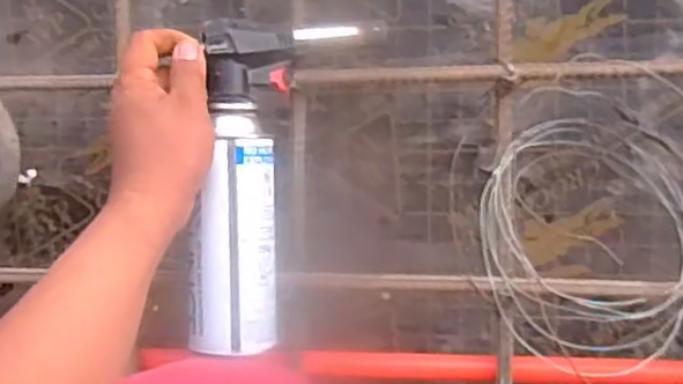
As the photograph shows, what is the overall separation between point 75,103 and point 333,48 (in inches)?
10.08

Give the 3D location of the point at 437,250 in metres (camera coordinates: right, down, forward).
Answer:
(0.083, 0.050, 0.683)

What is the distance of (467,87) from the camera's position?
2.219 feet

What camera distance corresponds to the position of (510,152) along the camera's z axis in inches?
23.45

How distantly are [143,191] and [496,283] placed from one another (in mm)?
262

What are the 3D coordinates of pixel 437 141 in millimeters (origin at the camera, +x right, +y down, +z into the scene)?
(83, -43, 681)

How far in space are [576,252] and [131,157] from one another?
392 mm

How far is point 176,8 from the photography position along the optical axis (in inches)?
27.18

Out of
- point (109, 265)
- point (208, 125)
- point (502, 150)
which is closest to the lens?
point (109, 265)

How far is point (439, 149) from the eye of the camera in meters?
0.681

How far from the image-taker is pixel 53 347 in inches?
16.90

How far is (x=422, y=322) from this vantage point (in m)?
0.690

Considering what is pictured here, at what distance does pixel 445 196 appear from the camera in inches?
26.69

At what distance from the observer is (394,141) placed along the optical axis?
2.249 feet

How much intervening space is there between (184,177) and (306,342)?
9.19 inches

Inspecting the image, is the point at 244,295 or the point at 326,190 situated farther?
the point at 326,190

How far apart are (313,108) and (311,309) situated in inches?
6.93

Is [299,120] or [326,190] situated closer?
[299,120]

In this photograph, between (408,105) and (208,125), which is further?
(408,105)

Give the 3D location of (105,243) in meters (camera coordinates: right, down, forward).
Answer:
(-0.145, 0.032, 0.480)

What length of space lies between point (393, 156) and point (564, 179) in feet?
0.486

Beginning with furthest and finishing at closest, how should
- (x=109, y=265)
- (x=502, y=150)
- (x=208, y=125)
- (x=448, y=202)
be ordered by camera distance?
(x=448, y=202) → (x=502, y=150) → (x=208, y=125) → (x=109, y=265)

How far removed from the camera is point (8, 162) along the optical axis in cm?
63.3
